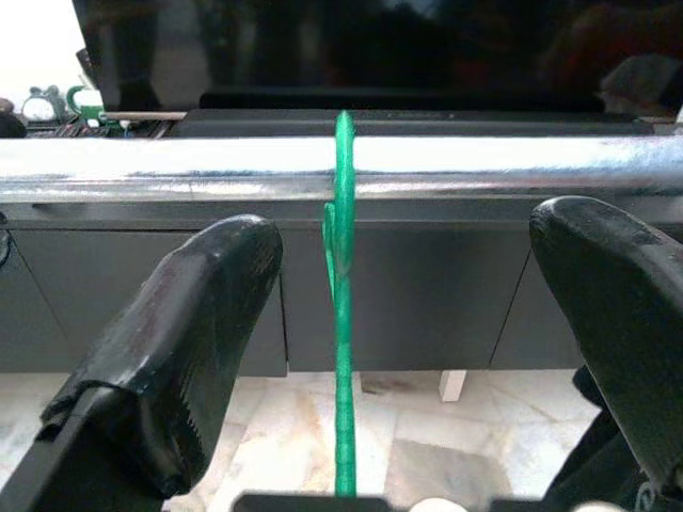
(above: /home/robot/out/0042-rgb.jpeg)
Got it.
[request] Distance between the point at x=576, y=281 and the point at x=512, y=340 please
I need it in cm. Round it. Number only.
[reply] 77
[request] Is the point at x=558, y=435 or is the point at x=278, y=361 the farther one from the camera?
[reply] point at x=558, y=435
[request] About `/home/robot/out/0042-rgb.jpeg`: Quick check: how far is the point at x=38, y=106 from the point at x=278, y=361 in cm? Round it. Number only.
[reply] 71
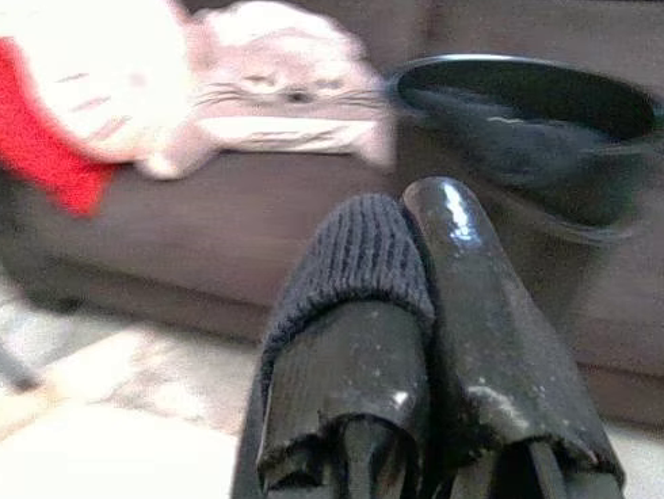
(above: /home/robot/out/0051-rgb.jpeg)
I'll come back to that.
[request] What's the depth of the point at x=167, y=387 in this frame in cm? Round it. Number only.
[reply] 113
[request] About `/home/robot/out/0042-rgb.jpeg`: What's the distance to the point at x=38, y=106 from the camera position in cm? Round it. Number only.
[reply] 89
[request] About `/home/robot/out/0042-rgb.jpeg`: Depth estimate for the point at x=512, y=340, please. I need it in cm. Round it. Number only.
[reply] 79
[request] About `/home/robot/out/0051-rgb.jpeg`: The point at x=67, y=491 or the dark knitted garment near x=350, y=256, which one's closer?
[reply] dark knitted garment near x=350, y=256
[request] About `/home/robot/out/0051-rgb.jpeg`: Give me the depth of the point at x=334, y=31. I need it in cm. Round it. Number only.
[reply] 109
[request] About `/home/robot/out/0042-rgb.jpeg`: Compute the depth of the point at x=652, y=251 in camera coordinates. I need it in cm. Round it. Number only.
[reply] 7
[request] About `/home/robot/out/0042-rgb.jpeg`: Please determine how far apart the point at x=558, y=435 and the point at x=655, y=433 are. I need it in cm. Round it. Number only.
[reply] 106
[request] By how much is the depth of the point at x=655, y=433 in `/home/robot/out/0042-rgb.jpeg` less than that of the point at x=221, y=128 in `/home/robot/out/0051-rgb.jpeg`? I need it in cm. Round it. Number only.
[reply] 93
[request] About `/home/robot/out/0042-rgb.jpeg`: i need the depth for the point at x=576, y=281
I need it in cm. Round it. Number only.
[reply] 9
